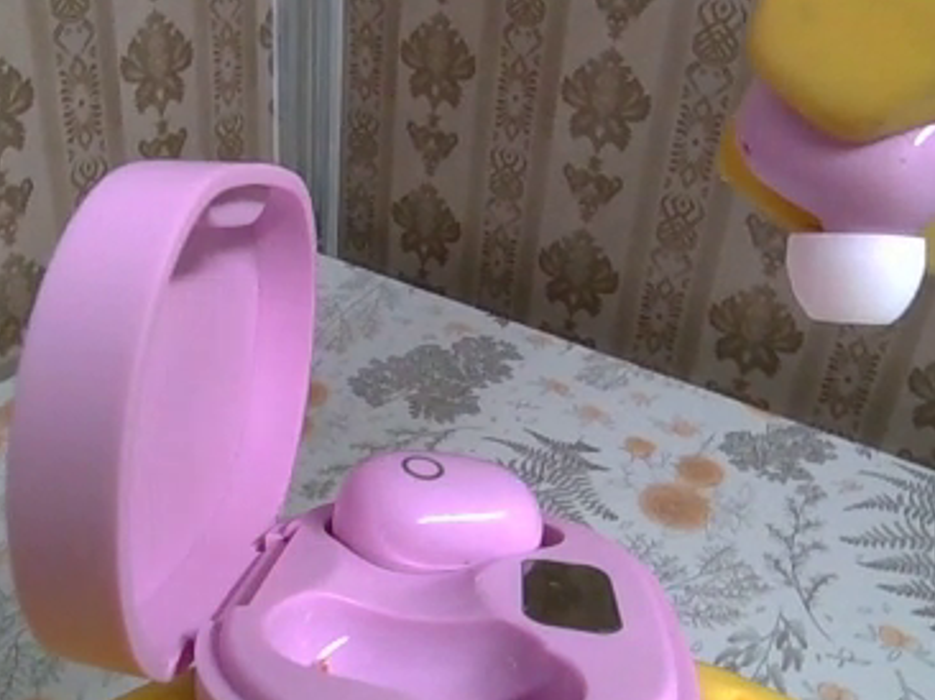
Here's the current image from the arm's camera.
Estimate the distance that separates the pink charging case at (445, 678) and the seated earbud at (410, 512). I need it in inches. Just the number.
0.7
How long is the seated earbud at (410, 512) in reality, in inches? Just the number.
0.8
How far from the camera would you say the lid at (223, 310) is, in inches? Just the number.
3.9
